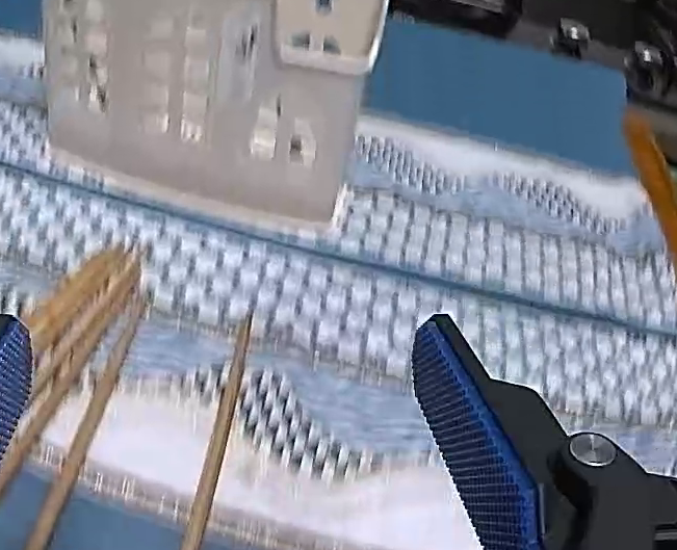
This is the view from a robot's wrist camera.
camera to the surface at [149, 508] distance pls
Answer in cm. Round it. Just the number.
24
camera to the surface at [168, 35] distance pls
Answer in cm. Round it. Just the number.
30
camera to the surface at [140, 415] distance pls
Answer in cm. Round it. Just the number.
27
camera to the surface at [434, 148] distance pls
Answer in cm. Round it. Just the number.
47
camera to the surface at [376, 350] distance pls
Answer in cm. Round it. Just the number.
33
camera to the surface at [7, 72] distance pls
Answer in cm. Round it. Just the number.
44
